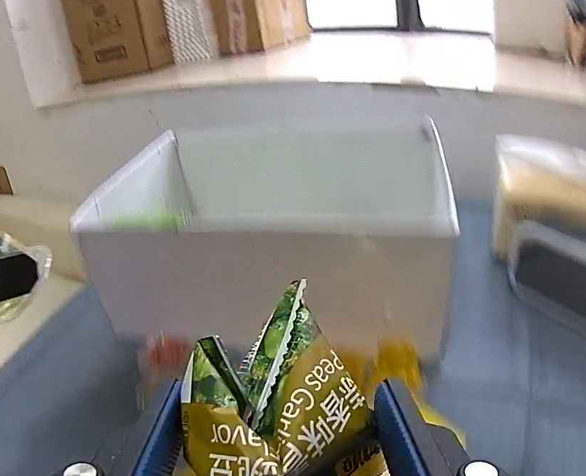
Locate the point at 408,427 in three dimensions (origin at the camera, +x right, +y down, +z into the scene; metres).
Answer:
(0.025, 0.040, 0.086)

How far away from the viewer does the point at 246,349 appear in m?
0.34

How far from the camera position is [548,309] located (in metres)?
0.34

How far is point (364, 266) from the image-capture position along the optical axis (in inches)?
10.96

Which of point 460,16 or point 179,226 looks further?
point 460,16

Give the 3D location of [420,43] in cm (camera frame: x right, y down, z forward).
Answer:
(27.0, -41.3, 84.3)

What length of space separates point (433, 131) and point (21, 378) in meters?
0.46

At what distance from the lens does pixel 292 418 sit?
9.3cm

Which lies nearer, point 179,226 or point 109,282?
point 179,226

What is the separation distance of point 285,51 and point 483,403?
789 mm

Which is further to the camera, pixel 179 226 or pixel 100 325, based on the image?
pixel 100 325

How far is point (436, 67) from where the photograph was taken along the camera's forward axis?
0.61m

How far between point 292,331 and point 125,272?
25.4cm

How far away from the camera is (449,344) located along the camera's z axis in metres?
0.33

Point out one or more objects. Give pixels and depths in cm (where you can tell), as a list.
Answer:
- tissue pack (559, 188): 35.9 cm
- white box (278, 274)
- grey speaker (580, 281): 30.5 cm
- jelly cup (8, 249)

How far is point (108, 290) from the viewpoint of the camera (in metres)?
0.34

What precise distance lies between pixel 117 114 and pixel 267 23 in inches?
14.37

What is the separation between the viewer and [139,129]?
770mm
